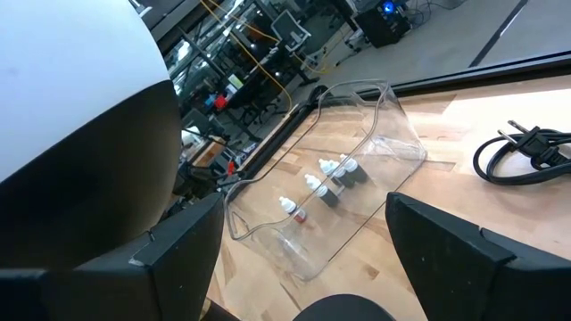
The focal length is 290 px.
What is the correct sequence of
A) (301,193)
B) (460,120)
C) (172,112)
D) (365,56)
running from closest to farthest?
(172,112)
(460,120)
(301,193)
(365,56)

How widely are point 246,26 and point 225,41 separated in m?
0.41

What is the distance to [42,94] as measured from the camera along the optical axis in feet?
0.31

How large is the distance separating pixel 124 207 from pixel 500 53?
228.8cm

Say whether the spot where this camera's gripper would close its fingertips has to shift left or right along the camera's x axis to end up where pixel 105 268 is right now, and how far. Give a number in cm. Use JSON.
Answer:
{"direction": "left", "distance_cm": 4.4}

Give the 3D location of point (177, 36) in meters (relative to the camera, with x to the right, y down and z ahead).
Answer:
(-1.429, -1.655, 3.879)

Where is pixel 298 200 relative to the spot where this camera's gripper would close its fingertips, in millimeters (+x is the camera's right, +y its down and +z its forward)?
(14, 54, 406)

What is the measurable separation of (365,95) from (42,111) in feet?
1.83

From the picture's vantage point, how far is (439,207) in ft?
0.96

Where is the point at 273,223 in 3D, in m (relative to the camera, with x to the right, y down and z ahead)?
(-0.019, 0.112, 0.512)

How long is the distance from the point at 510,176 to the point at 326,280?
211 millimetres

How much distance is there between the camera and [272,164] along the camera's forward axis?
0.75 m

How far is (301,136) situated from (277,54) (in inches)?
158.78

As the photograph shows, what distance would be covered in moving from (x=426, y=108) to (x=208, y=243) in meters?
0.43

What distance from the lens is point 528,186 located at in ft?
0.80

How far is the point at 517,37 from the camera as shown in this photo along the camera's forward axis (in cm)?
177.8

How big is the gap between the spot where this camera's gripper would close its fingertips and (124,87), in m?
0.09

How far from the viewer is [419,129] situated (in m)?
0.41

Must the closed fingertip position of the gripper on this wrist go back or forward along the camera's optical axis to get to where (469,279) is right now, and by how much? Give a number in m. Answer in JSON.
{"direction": "back", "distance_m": 0.039}

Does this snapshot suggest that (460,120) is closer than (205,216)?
No

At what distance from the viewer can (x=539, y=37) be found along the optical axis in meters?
1.65

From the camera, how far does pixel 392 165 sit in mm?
394

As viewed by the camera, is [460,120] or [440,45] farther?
[440,45]

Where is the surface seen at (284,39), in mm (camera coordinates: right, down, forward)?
(-5, -1829, 4434)

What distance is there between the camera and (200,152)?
5.888 ft

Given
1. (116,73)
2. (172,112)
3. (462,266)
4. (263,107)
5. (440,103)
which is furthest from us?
(263,107)

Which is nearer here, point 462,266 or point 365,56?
point 462,266
